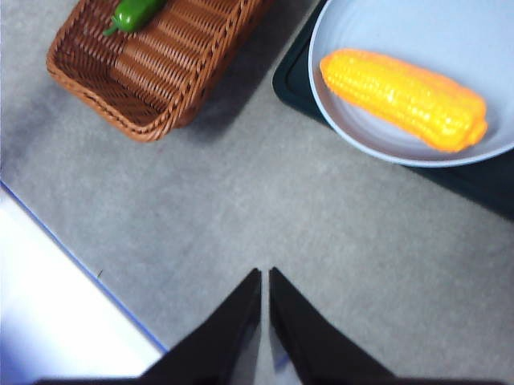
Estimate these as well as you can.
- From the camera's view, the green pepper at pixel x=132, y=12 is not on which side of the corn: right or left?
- Right.
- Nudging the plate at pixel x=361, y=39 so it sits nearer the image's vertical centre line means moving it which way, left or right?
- Left.
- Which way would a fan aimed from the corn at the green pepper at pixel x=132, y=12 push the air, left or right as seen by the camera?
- Left.
